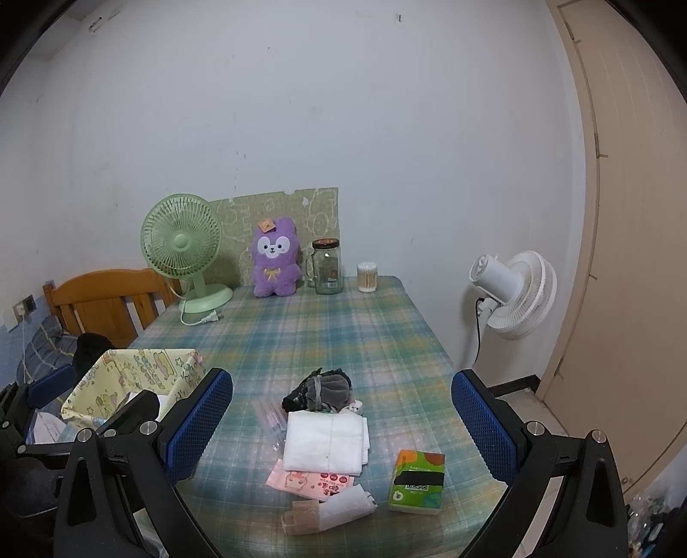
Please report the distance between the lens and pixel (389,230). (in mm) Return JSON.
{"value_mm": 778}
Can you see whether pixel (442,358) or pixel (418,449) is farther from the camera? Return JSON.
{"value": "pixel (442,358)"}
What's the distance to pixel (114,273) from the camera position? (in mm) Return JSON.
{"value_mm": 716}
